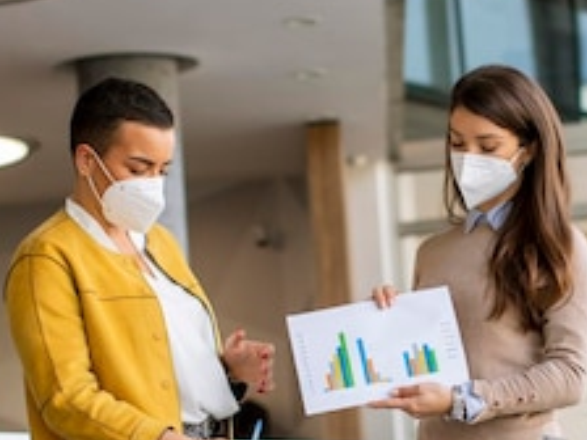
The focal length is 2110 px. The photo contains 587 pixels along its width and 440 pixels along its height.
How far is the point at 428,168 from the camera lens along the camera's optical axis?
13161mm

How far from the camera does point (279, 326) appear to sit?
44.3 feet

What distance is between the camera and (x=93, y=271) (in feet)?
11.8

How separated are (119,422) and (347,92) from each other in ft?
26.2

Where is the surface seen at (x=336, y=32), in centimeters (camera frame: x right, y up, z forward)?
(20, 86, 982)

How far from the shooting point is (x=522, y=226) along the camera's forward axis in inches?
145

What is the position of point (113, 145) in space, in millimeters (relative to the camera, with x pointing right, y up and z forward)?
(-317, 131, 3778)

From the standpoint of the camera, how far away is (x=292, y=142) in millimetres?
12781

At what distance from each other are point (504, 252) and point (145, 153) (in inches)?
26.3

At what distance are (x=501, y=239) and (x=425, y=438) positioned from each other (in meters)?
0.38

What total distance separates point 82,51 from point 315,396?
636cm

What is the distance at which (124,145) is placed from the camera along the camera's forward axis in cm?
378

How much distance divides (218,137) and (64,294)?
8.86m

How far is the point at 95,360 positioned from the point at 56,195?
34.4 ft

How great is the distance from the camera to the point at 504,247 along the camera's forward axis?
3681 mm

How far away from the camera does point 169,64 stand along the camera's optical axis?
1010 cm

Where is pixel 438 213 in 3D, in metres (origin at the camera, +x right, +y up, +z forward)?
(0.91, 0.04, 13.26)

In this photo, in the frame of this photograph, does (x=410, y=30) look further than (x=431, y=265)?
Yes

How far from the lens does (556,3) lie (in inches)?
505
